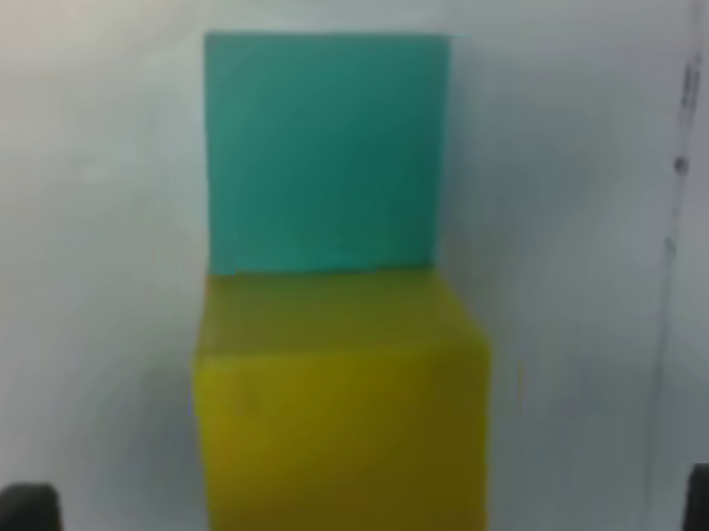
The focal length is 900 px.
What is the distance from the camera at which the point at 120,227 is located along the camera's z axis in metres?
0.19

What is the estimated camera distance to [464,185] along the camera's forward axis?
19.9 centimetres

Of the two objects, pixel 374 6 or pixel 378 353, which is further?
pixel 374 6

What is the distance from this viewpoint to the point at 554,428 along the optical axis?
0.715ft

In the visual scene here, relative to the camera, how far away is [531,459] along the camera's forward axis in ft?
0.72

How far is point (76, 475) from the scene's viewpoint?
0.20 meters

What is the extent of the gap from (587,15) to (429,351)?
0.10 m

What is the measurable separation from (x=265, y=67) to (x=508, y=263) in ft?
0.24

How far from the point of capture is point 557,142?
20.0 cm

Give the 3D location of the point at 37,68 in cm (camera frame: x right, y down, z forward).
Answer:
(-6.3, -3.9, 18.0)

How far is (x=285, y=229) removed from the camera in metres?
0.18

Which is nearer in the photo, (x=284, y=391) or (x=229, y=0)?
(x=284, y=391)

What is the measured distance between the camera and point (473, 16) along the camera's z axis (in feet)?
0.62

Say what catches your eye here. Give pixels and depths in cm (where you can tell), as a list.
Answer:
- teal block [328,149]
- yellow block [344,444]: 12.9 cm

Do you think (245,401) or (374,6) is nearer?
(245,401)

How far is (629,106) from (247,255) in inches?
3.57

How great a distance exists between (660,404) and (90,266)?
13.8 cm

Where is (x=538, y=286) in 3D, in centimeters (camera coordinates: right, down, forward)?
(4.2, 0.5, 20.8)
